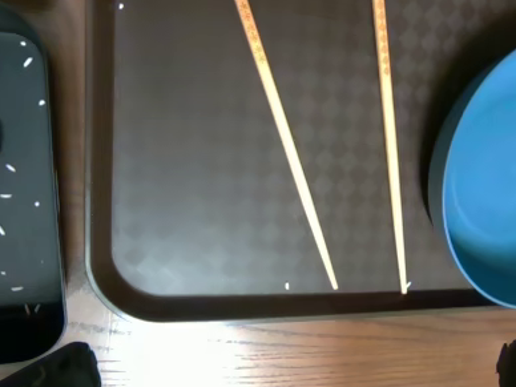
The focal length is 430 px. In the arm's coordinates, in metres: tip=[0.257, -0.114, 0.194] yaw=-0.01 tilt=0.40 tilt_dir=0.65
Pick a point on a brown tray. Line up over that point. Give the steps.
Brown tray: pixel (200, 241)
Spot straight below the gripper: (196, 199)
Error right in the image ≈ 0.001 m
Error up in the image ≈ -0.028 m
Image right, in the arm's axes = (cos(yaw), sin(yaw)) = (cos(-0.01), sin(-0.01)) = (1.000, -0.010)
Image up, in the arm's axes = (-sin(yaw), cos(yaw)) = (0.010, 1.000)
Move = error right × image right + error up × image up = 0.001 × (1.000, -0.010) + (-0.028) × (0.010, 1.000) = (0.001, -0.028) m
New position = tip + move = (0.257, -0.114) + (0.001, -0.028) = (0.258, -0.142) m
Distance to move = √(0.001² + (-0.028)²) = 0.028 m
Lined up already (within 0.02 m)? 0.028 ≥ 0.02, so no
